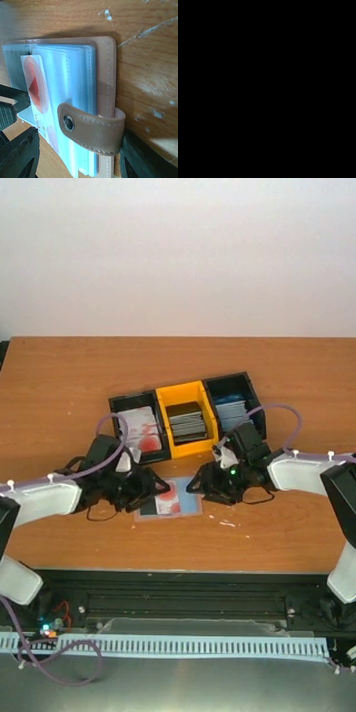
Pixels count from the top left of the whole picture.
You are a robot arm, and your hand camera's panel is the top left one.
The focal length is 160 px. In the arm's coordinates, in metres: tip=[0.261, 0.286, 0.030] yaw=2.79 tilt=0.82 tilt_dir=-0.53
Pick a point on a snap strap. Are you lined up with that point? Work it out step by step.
Snap strap: pixel (91, 128)
Spot straight below the gripper: (81, 134)
Offset right in the image ≈ 0.013 m
Offset up in the image ≈ 0.016 m
Image right, in the arm's axes = (cos(yaw), sin(yaw)) = (cos(2.79), sin(2.79)) = (-0.939, 0.344)
Image up, in the arm's axes = (-sin(yaw), cos(yaw)) = (-0.344, -0.939)
Move = offset right · image right + offset up · image up = 0.013 · (-0.939, 0.344) + 0.016 · (-0.344, -0.939) = (-0.018, -0.011) m
Goal = tip + move = (0.261, 0.286) + (-0.018, -0.011) = (0.243, 0.275) m
Distance to move = √((-0.018)² + (-0.011)²) = 0.021 m
Lined up (within 0.02 m)? 0.021 ≥ 0.02, so no
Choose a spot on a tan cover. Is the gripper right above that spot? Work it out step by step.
Tan cover: pixel (105, 78)
Spot straight below the gripper: (81, 134)
Offset right in the image ≈ 0.006 m
Offset up in the image ≈ 0.035 m
Image right, in the arm's axes = (cos(yaw), sin(yaw)) = (cos(2.79), sin(2.79)) = (-0.939, 0.344)
Image up, in the arm's axes = (-sin(yaw), cos(yaw)) = (-0.344, -0.939)
Move = offset right · image right + offset up · image up = 0.006 · (-0.939, 0.344) + 0.035 · (-0.344, -0.939) = (-0.018, -0.031) m
Goal = tip + move = (0.261, 0.286) + (-0.018, -0.031) = (0.243, 0.255) m
Distance to move = √((-0.018)² + (-0.031)²) = 0.036 m
Lined up (within 0.02 m)? 0.036 ≥ 0.02, so no
